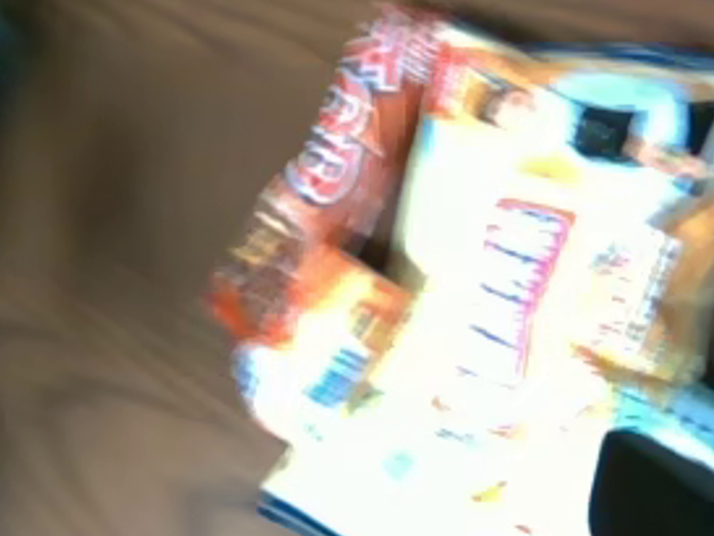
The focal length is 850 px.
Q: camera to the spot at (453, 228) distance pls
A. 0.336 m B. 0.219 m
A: A
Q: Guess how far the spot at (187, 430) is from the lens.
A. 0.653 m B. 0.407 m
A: B
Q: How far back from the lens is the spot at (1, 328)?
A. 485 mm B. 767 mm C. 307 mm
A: A
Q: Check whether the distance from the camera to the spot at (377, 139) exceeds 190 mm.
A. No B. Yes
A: B
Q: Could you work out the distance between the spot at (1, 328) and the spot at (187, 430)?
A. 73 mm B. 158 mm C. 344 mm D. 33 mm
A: B
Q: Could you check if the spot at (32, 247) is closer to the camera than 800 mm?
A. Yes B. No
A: A
